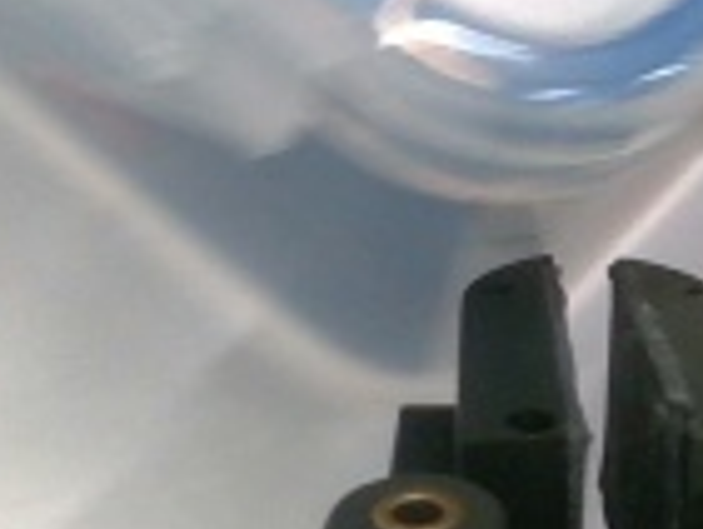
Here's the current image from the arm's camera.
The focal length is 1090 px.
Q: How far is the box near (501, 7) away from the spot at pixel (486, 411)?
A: roughly 10.3 centimeters
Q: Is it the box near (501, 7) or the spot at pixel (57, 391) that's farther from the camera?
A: the box near (501, 7)
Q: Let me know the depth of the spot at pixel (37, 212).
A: roughly 14.5 centimeters
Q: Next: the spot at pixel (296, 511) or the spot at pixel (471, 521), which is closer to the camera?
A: the spot at pixel (471, 521)
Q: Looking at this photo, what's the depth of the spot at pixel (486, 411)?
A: roughly 8.6 centimeters
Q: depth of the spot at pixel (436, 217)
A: roughly 14.6 centimeters
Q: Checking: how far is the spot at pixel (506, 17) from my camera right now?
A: roughly 17.3 centimeters
